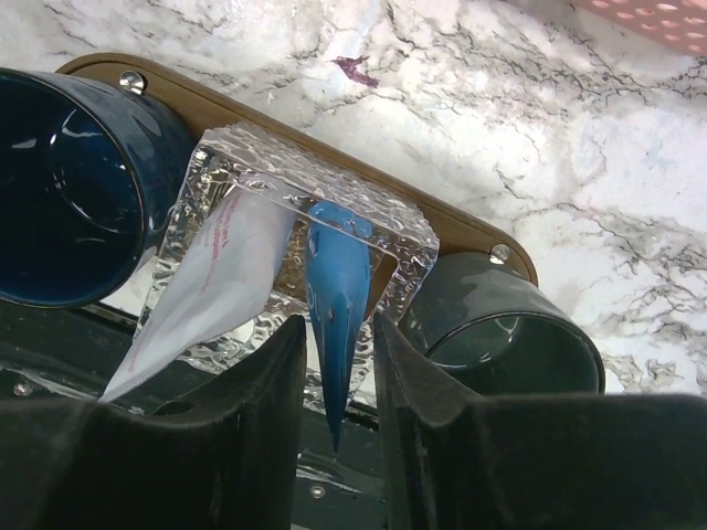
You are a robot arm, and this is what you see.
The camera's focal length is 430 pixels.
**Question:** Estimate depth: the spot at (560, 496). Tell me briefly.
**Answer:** 2.9 cm, roughly.

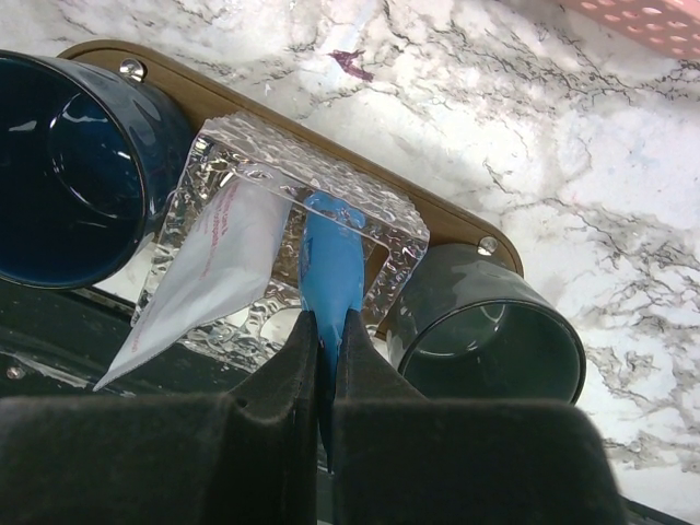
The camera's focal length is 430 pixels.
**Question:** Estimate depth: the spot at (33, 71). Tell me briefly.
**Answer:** 15.5 cm, roughly.

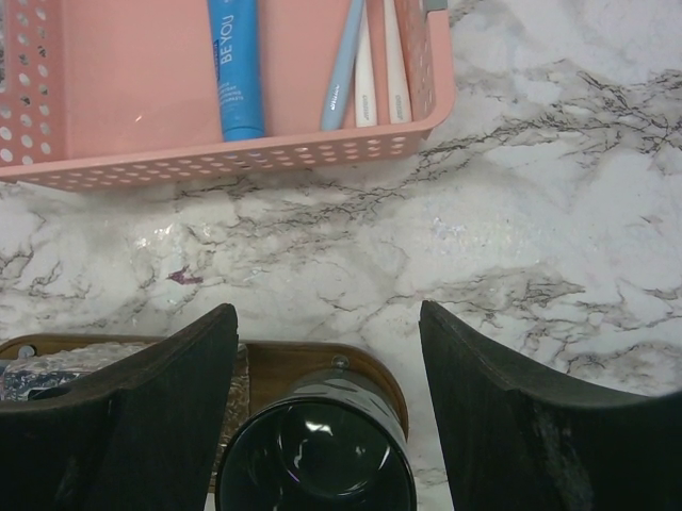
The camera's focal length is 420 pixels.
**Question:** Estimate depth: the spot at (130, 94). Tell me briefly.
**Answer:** 32.1 cm, roughly.

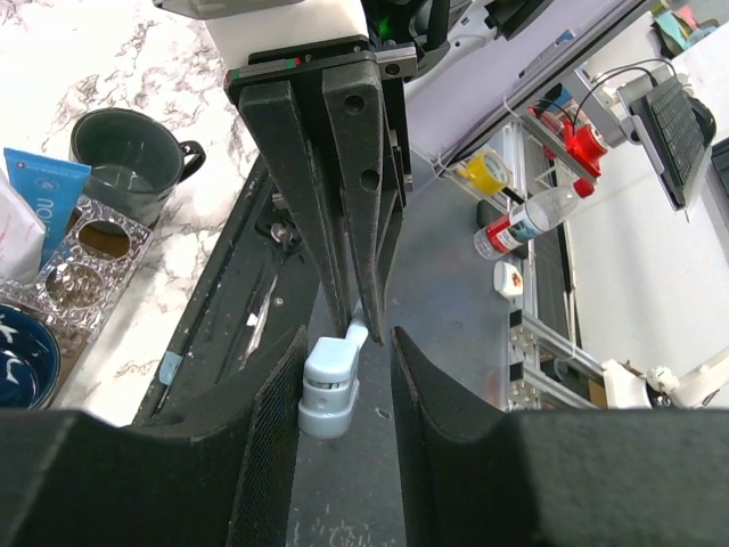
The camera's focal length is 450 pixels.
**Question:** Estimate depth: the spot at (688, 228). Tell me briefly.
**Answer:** 223.7 cm, roughly.

